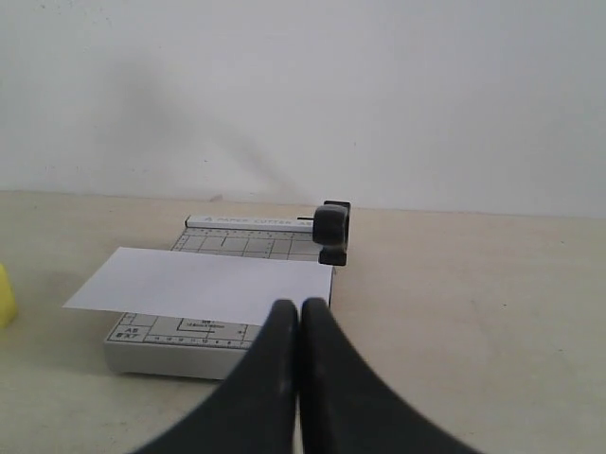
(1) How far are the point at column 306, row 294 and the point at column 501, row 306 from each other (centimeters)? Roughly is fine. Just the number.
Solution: 21
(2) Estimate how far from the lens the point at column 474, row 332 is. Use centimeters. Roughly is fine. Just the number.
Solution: 45
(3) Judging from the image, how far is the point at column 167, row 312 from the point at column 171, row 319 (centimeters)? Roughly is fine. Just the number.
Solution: 1
